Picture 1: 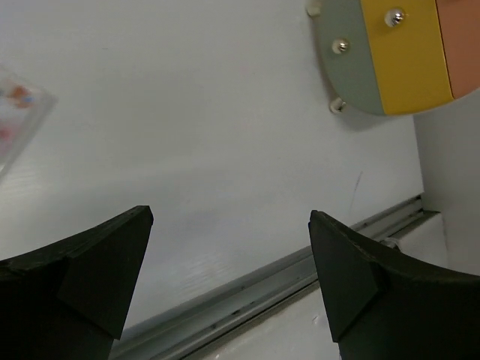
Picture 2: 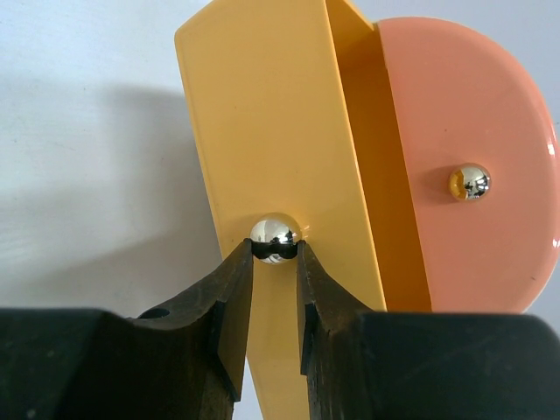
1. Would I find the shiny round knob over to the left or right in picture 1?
right
